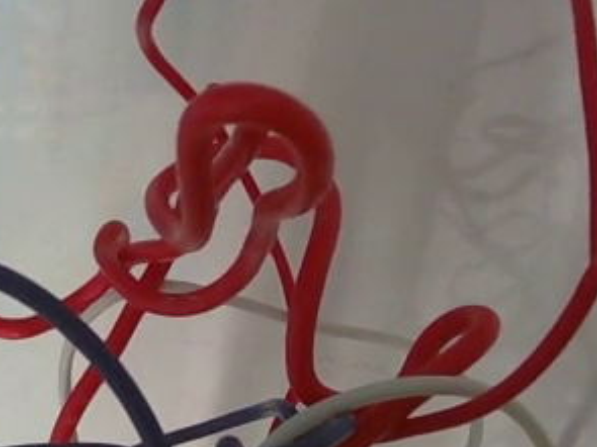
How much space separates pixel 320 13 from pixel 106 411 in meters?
0.108

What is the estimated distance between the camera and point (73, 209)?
187 millimetres

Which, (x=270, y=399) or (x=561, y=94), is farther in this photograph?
(x=270, y=399)

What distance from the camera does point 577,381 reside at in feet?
0.442

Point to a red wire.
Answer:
(239,158)

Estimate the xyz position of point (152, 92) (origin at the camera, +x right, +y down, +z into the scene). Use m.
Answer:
(-0.031, -0.028, 0.171)

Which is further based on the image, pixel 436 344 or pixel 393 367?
pixel 393 367

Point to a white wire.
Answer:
(434,387)

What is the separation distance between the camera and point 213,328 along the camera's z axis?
171mm

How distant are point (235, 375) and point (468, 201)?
0.063 metres

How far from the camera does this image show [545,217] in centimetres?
13.4

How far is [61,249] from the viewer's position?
0.629ft

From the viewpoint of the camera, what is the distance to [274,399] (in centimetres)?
16.5

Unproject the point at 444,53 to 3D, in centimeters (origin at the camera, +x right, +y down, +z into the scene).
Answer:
(2.4, -2.8, 13.9)

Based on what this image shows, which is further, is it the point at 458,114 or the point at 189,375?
the point at 189,375

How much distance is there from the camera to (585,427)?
5.32 inches

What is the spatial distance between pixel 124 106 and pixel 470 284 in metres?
0.084

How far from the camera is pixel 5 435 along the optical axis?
21.3 cm
